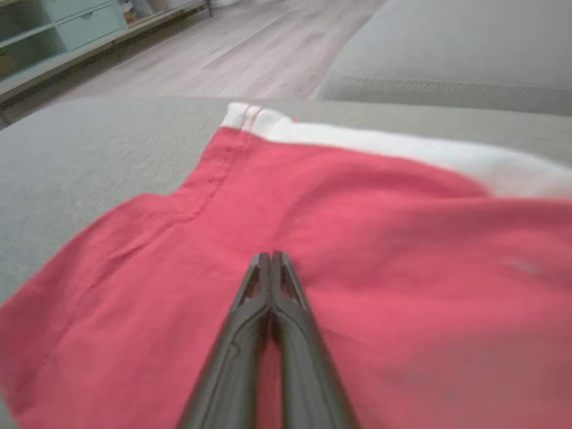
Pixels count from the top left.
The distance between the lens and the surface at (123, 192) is 20.1 centimeters.
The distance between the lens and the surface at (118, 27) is 185.2 centimeters.
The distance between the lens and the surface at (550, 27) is 38.8 centimeters.
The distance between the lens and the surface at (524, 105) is 34.9 centimeters.
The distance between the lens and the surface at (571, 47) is 35.6 centimeters.
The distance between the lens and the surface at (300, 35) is 180.6 centimeters.
